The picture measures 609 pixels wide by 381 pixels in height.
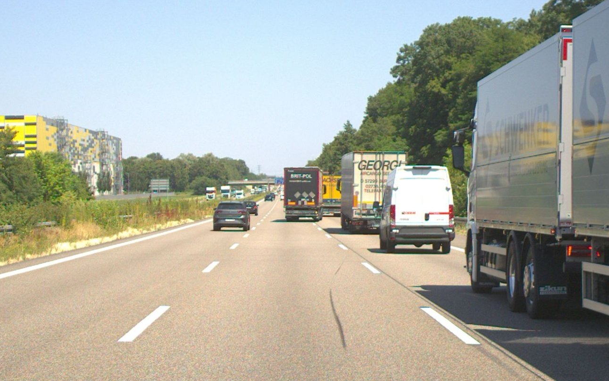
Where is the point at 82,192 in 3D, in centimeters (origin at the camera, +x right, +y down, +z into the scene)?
(-875, 10, 6381)

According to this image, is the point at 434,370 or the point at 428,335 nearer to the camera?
the point at 434,370

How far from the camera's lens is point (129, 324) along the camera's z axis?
1969 cm

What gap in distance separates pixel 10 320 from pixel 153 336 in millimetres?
3064

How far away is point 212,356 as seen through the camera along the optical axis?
16006mm

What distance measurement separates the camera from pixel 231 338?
59.1 ft

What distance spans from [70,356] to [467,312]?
26.2 ft

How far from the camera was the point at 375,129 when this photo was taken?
7651 centimetres

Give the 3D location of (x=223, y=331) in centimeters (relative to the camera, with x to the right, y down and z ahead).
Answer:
(-96, 164, 1910)

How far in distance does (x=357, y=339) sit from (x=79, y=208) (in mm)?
41696

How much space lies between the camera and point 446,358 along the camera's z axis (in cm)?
1624

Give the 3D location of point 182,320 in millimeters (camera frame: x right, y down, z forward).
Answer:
(-1557, 1652, 20710)

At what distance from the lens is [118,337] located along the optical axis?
17961 mm

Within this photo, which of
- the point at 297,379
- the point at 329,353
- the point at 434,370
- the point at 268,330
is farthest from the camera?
the point at 268,330

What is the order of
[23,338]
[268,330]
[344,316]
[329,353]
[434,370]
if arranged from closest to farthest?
[434,370], [329,353], [23,338], [268,330], [344,316]

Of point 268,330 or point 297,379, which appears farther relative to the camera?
point 268,330

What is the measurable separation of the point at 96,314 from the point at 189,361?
642 centimetres

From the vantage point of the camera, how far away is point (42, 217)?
50888 millimetres

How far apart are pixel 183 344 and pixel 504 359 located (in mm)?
3533

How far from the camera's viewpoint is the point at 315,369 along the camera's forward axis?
14735 millimetres

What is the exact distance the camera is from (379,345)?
17280 mm

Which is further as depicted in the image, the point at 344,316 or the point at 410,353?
the point at 344,316

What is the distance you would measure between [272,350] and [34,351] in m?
2.42
